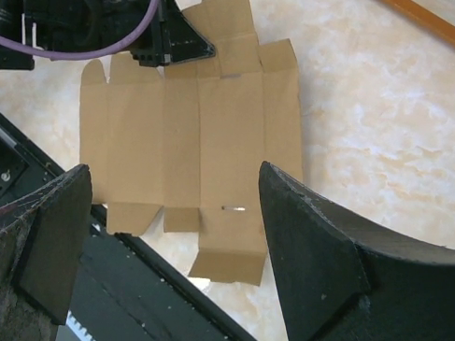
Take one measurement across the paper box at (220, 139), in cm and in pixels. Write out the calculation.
Physical size ≈ 30.7 cm
Edge pixels: (80, 145), (300, 137)
Size in pixels = sqrt((300 - 80)^2 + (145 - 137)^2) = 220 px
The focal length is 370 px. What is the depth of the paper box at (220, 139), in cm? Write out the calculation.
Distance = focal length * physical size / size in pixels = 370 * 30.7 / 220 = 51.6 cm
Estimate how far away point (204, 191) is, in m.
0.475
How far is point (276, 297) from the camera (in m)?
0.435
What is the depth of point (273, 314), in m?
0.430
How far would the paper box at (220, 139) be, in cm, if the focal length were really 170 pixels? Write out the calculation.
Distance = focal length * physical size / size in pixels = 170 * 30.7 / 220 = 23.7 cm
